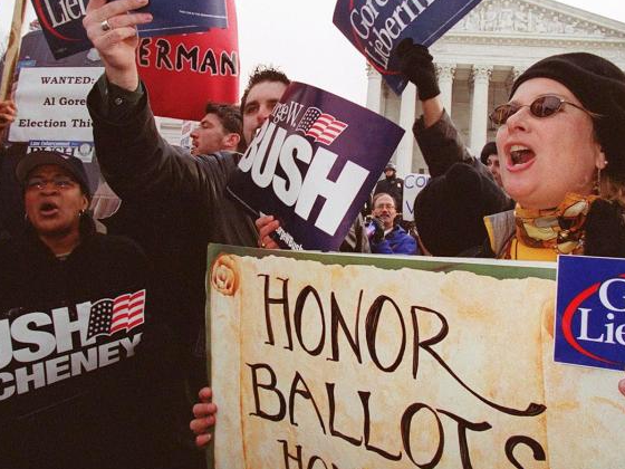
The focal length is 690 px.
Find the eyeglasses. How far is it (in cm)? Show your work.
Position in the image: (535, 107)
Edges: (489, 114), (599, 114)
Size in pixels = 599 - 489 = 110 px
True size ≈ 18.2 cm
Depth = focal length × true size / size in pixels = 690 × 18.2 / 110 = 114.2 cm
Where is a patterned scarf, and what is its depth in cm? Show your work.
Position in the image: (555, 225)
Edges: (515, 235), (598, 198)
Size in pixels = √((598 - 515)² + (235 - 198)²) = 91 px
True size ≈ 14.8 cm
Depth = focal length × true size / size in pixels = 690 × 14.8 / 91 = 112.2 cm
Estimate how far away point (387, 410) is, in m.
0.912
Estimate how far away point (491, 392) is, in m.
0.835
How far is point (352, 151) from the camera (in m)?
1.164
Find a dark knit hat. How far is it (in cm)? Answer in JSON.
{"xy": [602, 102], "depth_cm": 111.8}
